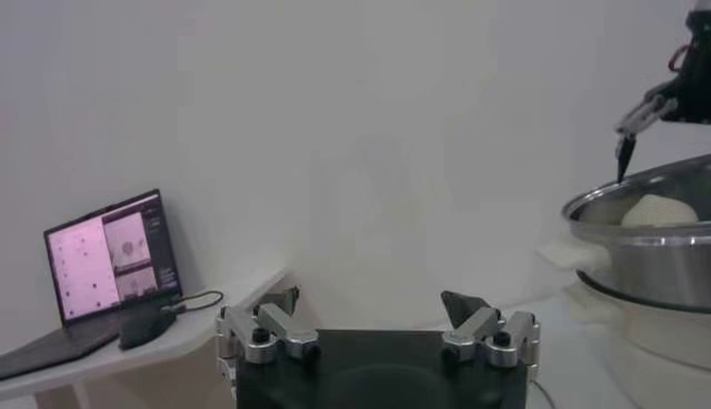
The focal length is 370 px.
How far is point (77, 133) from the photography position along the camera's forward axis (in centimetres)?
89.2

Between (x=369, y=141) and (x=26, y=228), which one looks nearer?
(x=369, y=141)

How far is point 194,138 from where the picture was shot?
82.3 cm

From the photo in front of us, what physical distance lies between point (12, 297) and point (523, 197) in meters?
1.325

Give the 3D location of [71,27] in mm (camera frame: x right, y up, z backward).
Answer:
(-680, 425, -861)

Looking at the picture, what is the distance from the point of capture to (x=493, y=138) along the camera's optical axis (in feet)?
2.248

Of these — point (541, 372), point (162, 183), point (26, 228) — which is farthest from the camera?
point (26, 228)

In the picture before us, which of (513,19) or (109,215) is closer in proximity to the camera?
(513,19)

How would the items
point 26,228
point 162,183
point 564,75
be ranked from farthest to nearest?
1. point 26,228
2. point 162,183
3. point 564,75

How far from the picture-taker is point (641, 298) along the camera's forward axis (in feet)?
1.074

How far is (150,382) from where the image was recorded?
92.2 centimetres

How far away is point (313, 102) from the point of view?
75.1 cm

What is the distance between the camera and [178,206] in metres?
0.855

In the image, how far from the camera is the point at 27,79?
0.904 metres

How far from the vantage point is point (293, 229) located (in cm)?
80.0

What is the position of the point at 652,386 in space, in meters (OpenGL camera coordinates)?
(0.292, -0.178, -0.358)

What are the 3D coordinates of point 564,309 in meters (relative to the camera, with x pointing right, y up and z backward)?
(0.367, -0.183, -0.641)

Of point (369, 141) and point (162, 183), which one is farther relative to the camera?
point (162, 183)

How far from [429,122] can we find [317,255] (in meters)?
0.362

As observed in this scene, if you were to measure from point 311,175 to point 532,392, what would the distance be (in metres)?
0.541

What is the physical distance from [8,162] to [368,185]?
95.8 centimetres

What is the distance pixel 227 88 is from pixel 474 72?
0.514m

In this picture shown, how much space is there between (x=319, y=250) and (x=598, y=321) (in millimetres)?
538
